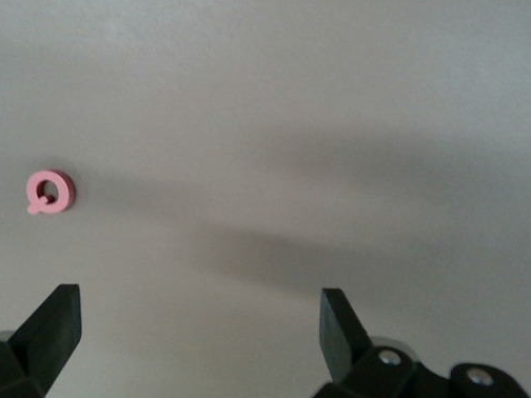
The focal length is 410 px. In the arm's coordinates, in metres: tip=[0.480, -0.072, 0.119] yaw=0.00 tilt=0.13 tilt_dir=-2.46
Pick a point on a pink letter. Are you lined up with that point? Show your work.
Pink letter: at (41, 203)
Going straight down, the gripper lands at: (229, 212)
Error right in the picture: about -0.135 m
Error up in the picture: about 0.006 m
Picture right, in the arm's axes = (cos(yaw), sin(yaw)) = (cos(0.00), sin(0.00)) = (1.000, 0.000)
Picture up, in the arm's axes = (-sin(yaw), cos(yaw)) = (0.000, 1.000)
Move = error right * picture right + error up * picture up = -0.135 * (1.000, 0.000) + 0.006 * (0.000, 1.000) = (-0.135, 0.006) m
New position = tip + move = (0.480, -0.072) + (-0.135, 0.006) = (0.345, -0.066) m
Distance to move = sqrt((-0.135)^2 + 0.006^2) = 0.135 m
Lined up (within 0.02 m)? 0.135 >= 0.02, so no
